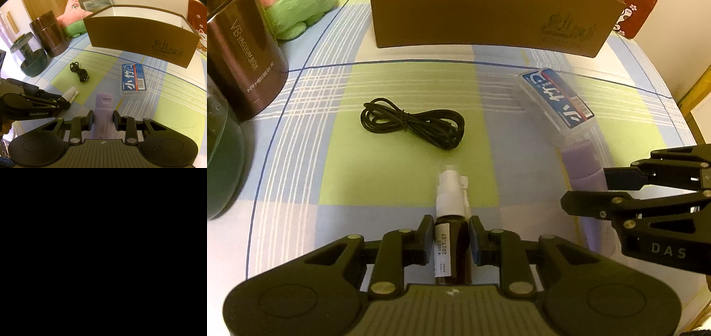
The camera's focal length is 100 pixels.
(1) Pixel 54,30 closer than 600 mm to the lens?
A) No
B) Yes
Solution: B)
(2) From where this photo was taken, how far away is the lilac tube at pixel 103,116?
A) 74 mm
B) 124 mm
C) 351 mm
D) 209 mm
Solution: B)
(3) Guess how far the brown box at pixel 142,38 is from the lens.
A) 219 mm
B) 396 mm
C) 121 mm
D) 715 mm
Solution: A)
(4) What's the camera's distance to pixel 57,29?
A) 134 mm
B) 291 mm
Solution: B)
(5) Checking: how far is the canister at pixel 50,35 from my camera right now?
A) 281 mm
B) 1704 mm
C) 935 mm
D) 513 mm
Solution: A)
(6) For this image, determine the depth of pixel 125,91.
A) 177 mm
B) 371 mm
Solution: A)
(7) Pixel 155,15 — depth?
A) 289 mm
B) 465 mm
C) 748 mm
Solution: A)
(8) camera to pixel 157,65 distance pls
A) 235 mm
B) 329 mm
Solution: A)
